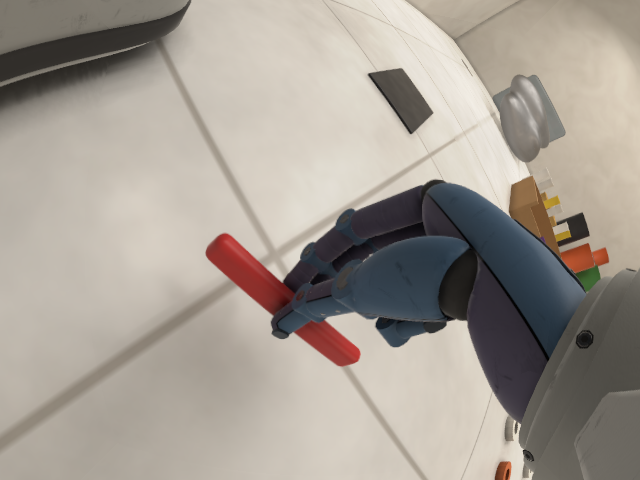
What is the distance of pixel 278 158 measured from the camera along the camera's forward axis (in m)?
0.32

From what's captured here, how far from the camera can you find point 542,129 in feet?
6.24

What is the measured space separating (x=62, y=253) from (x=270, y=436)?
216 mm

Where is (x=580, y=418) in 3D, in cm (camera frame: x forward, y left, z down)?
(3.2, -4.6, 3.2)

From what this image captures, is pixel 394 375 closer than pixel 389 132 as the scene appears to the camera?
Yes

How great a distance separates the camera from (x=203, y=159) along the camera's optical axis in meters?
0.26

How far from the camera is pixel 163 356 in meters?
0.18

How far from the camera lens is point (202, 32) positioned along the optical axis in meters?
0.30

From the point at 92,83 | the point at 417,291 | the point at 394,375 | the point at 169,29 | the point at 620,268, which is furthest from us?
the point at 620,268

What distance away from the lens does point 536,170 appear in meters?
2.95

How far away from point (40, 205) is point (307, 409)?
0.28 metres

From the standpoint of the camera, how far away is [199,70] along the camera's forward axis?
0.28m

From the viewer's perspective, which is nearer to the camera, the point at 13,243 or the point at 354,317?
the point at 13,243

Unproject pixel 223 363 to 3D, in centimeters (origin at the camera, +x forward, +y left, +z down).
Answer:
(21.3, 7.5, 9.6)

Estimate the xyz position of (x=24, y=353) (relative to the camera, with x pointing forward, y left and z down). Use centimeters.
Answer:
(11.7, 19.2, 7.4)

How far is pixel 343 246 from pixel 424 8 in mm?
2654

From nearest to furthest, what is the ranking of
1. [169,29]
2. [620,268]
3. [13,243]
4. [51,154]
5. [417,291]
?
[417,291]
[13,243]
[51,154]
[169,29]
[620,268]

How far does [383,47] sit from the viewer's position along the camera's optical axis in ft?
2.37

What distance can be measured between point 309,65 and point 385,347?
16.95 inches

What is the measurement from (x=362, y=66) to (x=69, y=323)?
2.136 ft

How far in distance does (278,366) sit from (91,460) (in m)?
0.17

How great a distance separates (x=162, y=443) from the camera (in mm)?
158

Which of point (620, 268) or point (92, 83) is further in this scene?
point (620, 268)
